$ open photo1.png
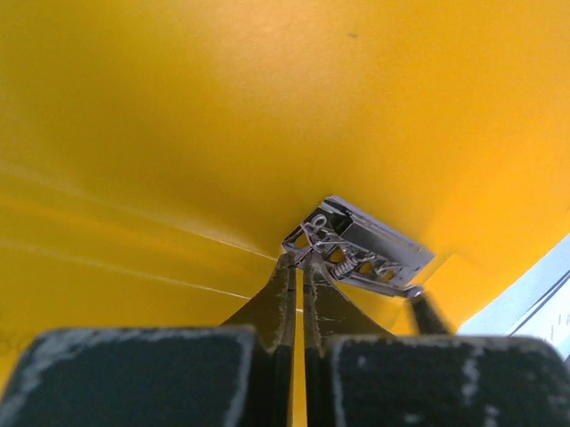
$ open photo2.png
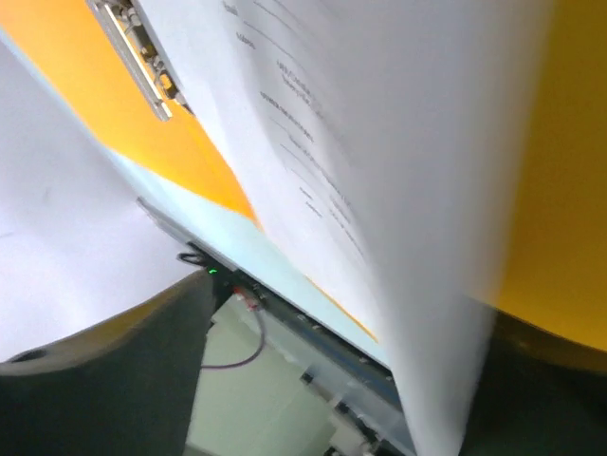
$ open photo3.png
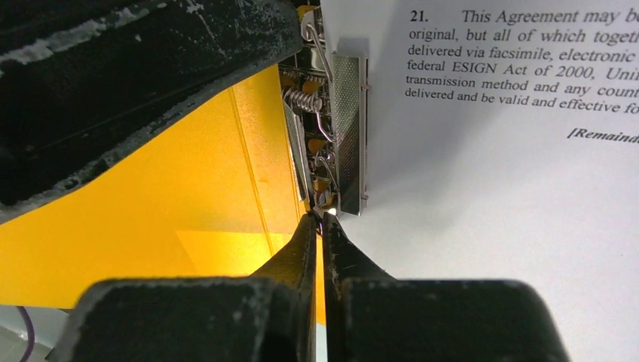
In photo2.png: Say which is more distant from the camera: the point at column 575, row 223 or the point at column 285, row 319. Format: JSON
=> {"estimate": "point at column 285, row 319"}
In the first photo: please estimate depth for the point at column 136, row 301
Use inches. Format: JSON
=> {"estimate_in": 5.3}
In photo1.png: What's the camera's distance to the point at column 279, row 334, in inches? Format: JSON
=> {"estimate_in": 2.9}
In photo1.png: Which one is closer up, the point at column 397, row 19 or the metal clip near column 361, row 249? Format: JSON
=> {"estimate": "point at column 397, row 19"}
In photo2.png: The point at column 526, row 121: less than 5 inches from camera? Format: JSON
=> {"estimate": true}
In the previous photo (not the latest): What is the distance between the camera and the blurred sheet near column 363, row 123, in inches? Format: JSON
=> {"estimate_in": 5.2}
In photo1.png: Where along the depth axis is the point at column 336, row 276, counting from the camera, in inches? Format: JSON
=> {"estimate_in": 6.5}
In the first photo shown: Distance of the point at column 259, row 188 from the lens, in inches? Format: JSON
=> {"estimate_in": 5.4}
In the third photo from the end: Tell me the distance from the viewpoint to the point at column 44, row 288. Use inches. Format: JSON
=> {"estimate_in": 4.7}
